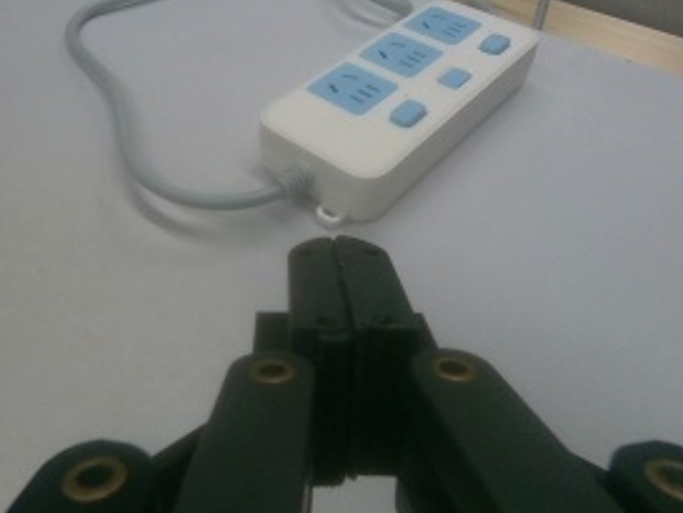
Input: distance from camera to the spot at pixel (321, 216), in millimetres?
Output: 247 mm
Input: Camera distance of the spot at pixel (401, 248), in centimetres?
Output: 24.4 cm
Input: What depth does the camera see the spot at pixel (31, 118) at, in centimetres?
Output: 28.5 cm
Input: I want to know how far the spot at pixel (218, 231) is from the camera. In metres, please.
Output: 0.243 m
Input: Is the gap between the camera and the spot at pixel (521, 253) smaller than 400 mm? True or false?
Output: true
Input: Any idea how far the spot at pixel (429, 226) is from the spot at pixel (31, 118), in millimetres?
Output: 224 mm
